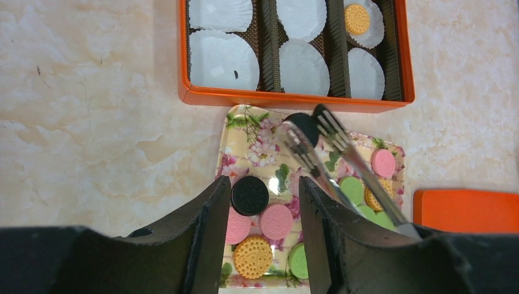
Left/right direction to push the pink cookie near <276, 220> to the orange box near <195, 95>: left.
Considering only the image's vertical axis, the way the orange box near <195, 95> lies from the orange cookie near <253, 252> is up.
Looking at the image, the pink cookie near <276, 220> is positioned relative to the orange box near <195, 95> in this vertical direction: down.
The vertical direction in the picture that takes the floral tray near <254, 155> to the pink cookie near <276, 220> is down.
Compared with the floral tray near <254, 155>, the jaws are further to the right in the image.
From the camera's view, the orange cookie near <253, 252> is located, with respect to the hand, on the left.
